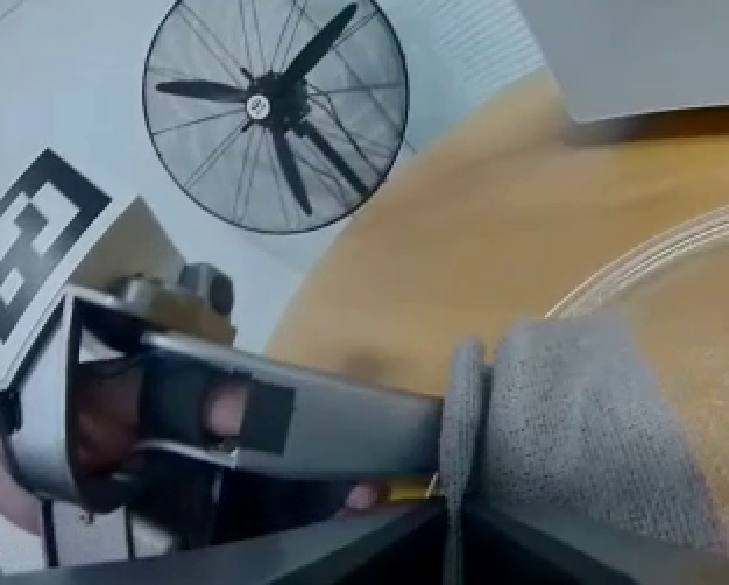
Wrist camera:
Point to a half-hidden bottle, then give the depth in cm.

I can't find the half-hidden bottle in this picture.

Pick the farther one: the point at (217,399) or the point at (518,3).

the point at (518,3)

Answer this for the image: the grey cloth at (604,409) closer to the camera than the point at (499,110)? Yes or no?

Yes

Is the gap between the camera and the point at (273,201) smaller than 50 centimetres? Yes or no?

No

